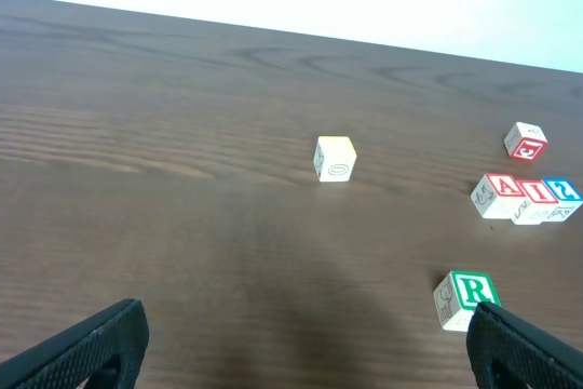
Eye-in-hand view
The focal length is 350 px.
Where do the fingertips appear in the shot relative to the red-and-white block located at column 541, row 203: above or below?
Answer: below
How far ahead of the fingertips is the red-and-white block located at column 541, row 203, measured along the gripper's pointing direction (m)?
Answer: 0.206 meters
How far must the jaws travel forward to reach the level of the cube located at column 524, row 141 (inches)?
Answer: 12.0 inches
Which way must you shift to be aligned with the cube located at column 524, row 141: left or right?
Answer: right
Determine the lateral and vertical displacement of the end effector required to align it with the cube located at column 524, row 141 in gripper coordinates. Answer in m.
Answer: 0.244 meters right, 0.044 meters down
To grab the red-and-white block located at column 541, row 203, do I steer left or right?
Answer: right
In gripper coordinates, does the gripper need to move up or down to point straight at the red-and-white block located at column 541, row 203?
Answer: down
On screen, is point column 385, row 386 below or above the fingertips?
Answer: below
